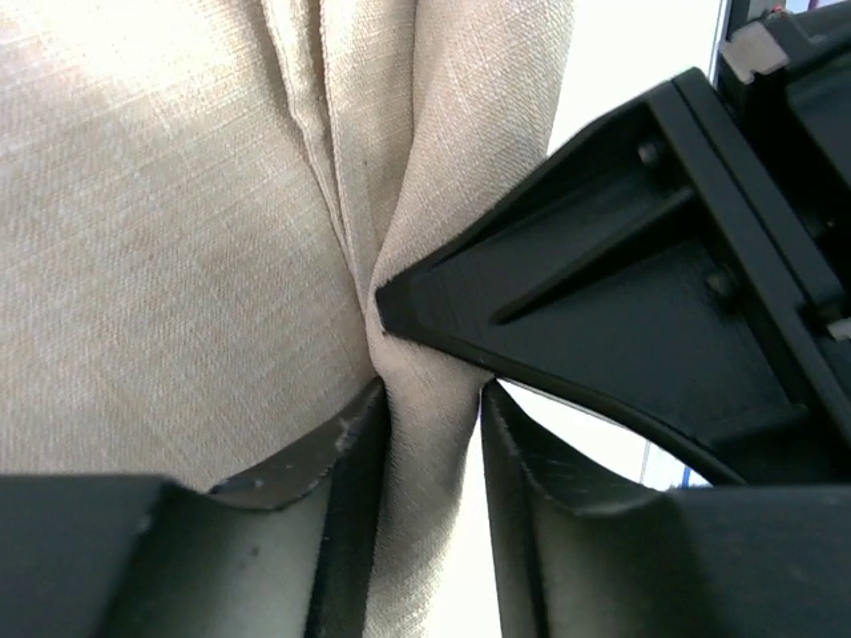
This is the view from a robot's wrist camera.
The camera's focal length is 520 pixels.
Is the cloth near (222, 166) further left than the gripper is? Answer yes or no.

yes

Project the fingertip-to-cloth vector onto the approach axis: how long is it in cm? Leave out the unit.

1.7

